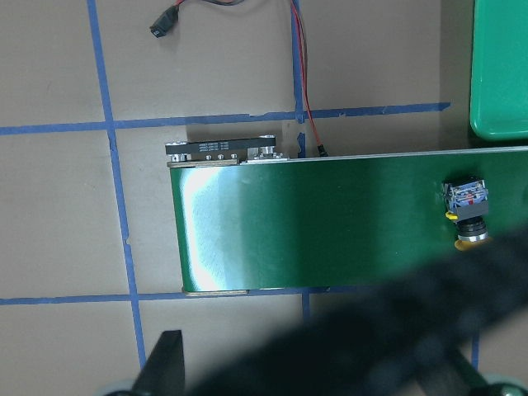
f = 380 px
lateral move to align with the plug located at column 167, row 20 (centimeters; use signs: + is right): -13
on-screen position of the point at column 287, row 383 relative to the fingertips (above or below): below
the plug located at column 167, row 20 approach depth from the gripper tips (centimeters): 30
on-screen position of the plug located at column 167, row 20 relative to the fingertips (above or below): above
